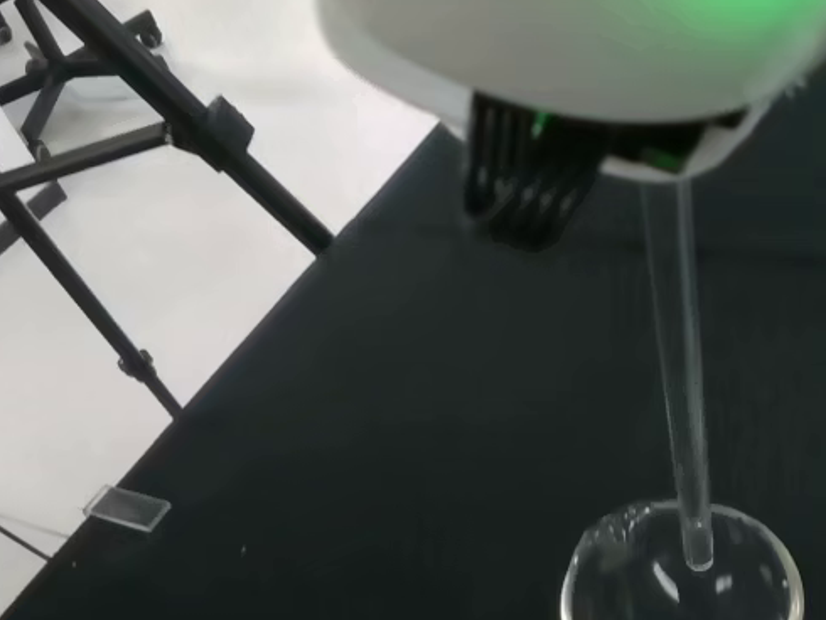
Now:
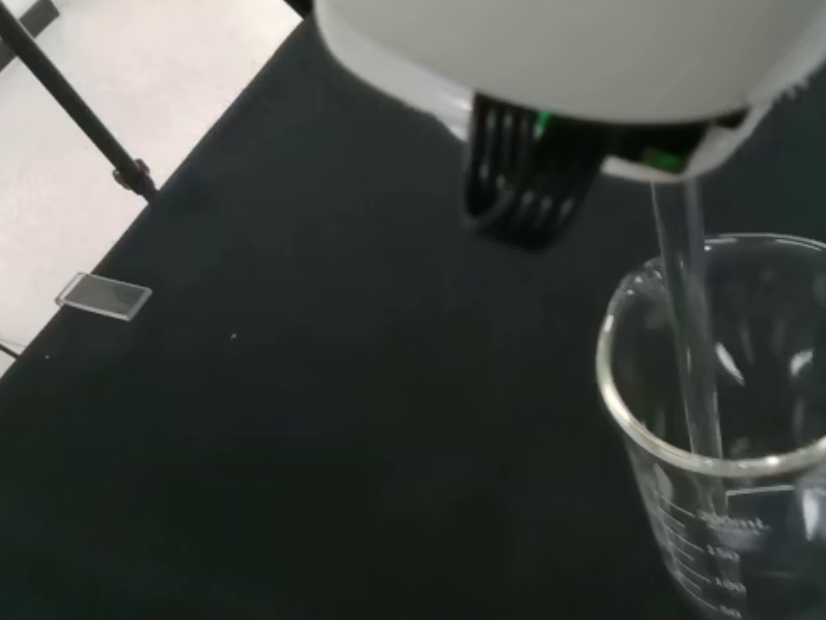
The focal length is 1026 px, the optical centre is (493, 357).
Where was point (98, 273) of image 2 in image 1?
[122, 487]
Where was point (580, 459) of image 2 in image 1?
out of view
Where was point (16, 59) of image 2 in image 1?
[21, 240]
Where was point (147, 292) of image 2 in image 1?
[167, 505]
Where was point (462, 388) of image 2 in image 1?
[447, 602]
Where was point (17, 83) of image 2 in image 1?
[21, 263]
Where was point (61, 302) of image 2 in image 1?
[87, 512]
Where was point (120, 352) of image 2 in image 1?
[140, 563]
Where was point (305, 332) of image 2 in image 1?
[309, 547]
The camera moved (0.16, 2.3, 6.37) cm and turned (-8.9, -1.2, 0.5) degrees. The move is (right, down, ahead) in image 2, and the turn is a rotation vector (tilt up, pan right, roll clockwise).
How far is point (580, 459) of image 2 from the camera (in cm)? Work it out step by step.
Match in image 1: out of view, so can't triangulate
Depth ≈ 34.0 cm
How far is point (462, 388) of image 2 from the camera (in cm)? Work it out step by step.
Match in image 1: (447, 602)
Lens distortion: small
With the camera's turn undone = (447, 602) rotated by (8.9, 1.2, -0.5) degrees = (471, 438)
Shift in y = 438 − 388 = 50 px
Pixels from centre = 438 − 357 = 81 px
Depth = (focal length × move down − pixels from centre × move ahead) ÷ shift = (1026 × 2.3 − 81 × 6.37) ÷ 50 = (2359.8 − 515.97) ÷ 50 = 1843.83 ÷ 50 = 36.9 cm
